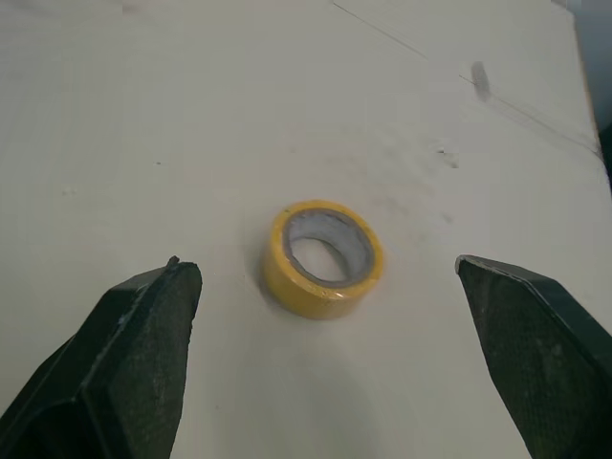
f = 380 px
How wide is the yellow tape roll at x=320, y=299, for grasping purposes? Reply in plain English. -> For the yellow tape roll at x=320, y=299, the width is 4.2 cm.
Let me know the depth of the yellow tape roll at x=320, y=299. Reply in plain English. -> The yellow tape roll at x=320, y=299 appears at a camera distance of 12.9 cm.
